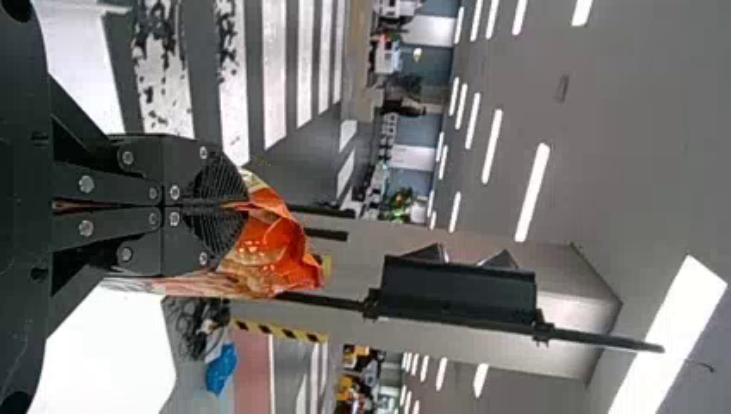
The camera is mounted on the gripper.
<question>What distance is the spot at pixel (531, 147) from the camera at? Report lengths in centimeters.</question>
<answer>438.2 cm</answer>
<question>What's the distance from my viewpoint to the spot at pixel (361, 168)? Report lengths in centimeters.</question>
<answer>1083.9 cm</answer>
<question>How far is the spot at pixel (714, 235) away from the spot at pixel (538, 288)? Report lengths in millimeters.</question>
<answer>959 mm</answer>
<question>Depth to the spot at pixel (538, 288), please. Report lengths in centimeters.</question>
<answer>245.6 cm</answer>
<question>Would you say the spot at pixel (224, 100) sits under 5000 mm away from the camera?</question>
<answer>Yes</answer>
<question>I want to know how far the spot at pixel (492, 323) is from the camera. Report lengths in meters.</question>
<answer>1.658 m</answer>
